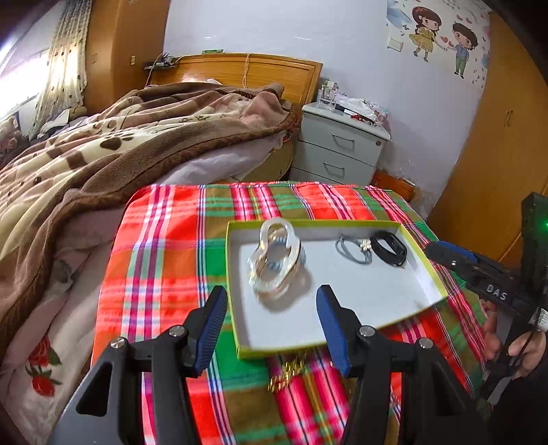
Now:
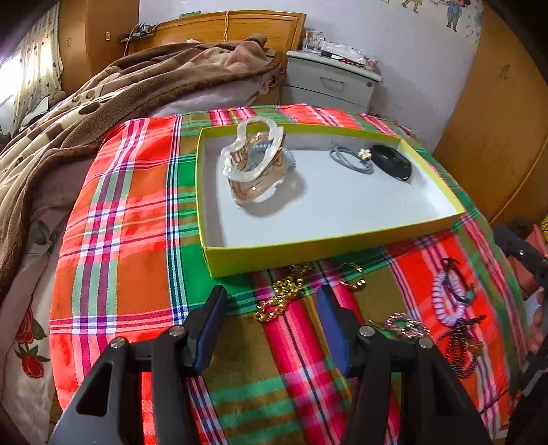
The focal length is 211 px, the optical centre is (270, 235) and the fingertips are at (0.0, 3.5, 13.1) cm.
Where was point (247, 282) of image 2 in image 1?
[264, 363]
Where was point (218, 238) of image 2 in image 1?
[243, 330]
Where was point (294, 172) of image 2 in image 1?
[304, 267]
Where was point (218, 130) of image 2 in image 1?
[241, 223]
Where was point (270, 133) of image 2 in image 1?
[287, 238]
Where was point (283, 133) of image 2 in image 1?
[300, 247]
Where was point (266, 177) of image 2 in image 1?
[283, 283]
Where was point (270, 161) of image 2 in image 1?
[287, 273]
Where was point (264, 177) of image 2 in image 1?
[282, 285]
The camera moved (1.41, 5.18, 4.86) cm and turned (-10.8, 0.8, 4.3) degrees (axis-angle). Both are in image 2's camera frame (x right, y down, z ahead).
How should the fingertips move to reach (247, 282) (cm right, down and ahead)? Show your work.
Same point in image 1: (264, 363)
Lens distortion: too large to triangulate
Depth by eye ≈ 13.3 cm
Right of the camera = (x − centre x) × depth / focal length = (247 − 270) × 13.3 / 211 = -1.4 cm
Down from the camera = (y − centre y) × depth / focal length = (282 − 235) × 13.3 / 211 = 3.0 cm
From the fingertips = (right, down, depth) − fingertips = (-1.4, 3.0, 13.3) − (0.0, 3.5, 13.1) = (-1.4, -0.5, 0.2) cm
Would closing now pinch that exact spot? yes
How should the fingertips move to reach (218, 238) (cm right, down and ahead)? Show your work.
Same point in image 1: (243, 330)
Lens distortion: too large to triangulate
Depth by eye ≈ 14.8 cm
Right of the camera ≈ -3.8 cm
Down from the camera ≈ 0.2 cm
From the fingertips = (right, down, depth) − fingertips = (-3.8, 0.2, 14.8) − (0.0, 3.5, 13.1) = (-3.8, -3.3, 1.7) cm
Would closing now pinch that exact spot? no
